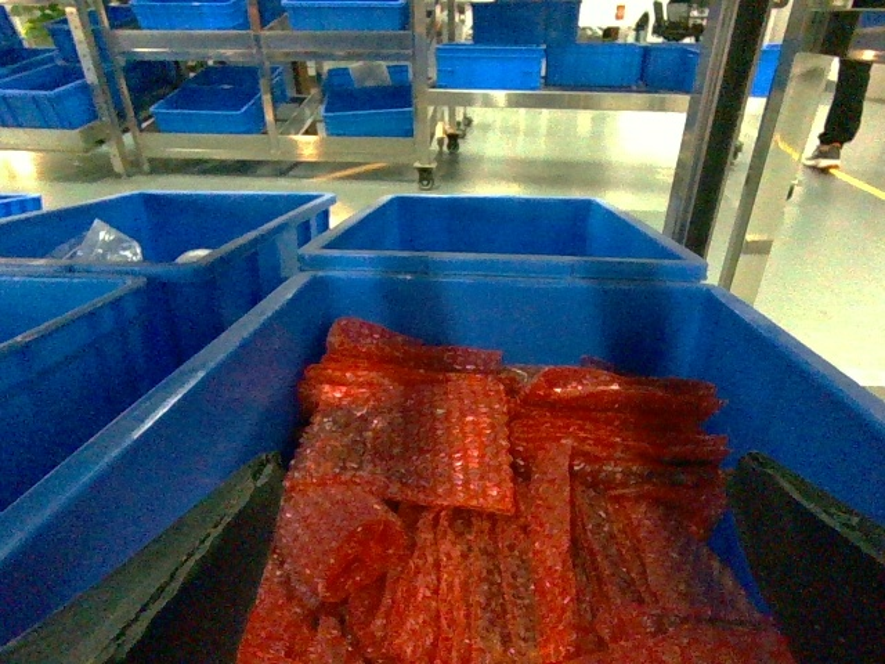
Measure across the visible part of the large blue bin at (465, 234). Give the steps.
Physical size ≈ 35.7 cm
Edge pixels: (330, 231), (670, 240)
Apparent size = √((670 - 330)² + (240 - 231)²) = 340 px
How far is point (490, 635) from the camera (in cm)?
23.9
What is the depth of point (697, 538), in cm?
33.6
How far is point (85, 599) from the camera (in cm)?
6.5
